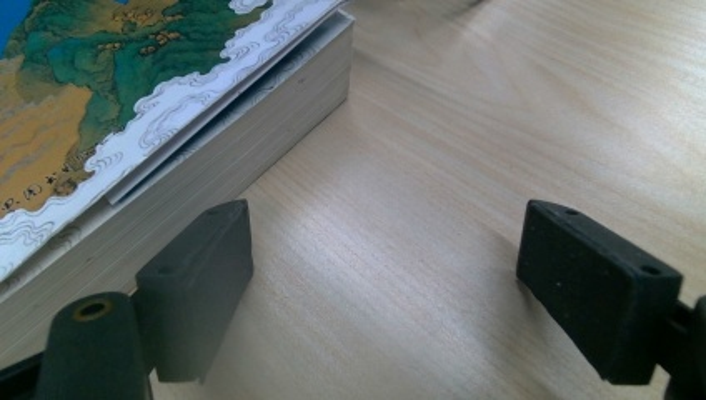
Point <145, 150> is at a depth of 8.0 cm.
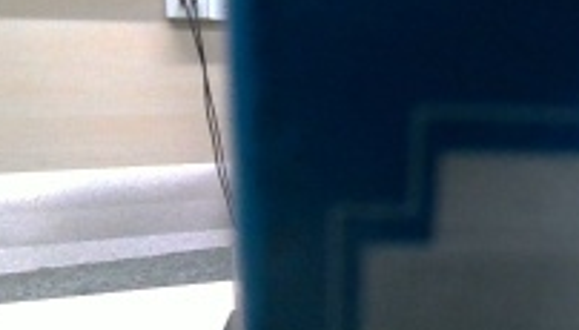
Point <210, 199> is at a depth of 155.5 cm.
